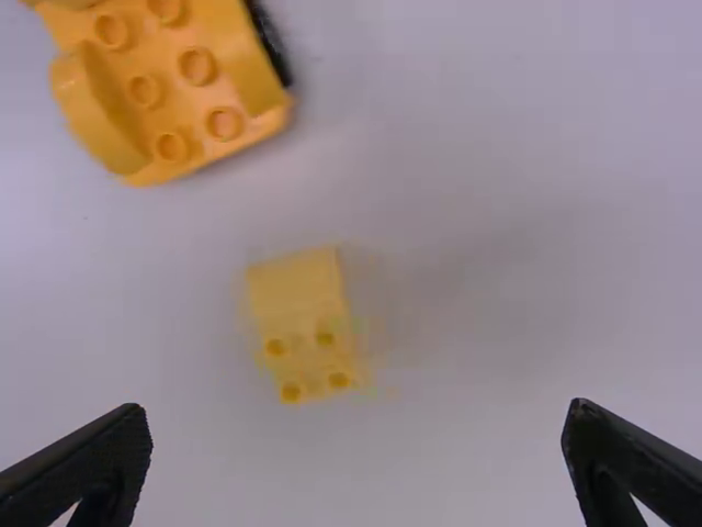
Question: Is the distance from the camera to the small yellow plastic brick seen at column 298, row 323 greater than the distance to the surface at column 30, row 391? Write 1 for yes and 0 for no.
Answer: 0

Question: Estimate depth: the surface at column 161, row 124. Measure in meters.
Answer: approx. 0.119 meters

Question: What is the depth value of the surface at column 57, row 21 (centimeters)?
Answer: approx. 11.1 centimeters

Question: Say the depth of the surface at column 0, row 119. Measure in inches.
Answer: approx. 5.5 inches

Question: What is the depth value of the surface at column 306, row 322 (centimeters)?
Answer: approx. 13.8 centimeters

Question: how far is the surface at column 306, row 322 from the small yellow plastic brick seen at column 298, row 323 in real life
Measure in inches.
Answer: approx. 0.1 inches

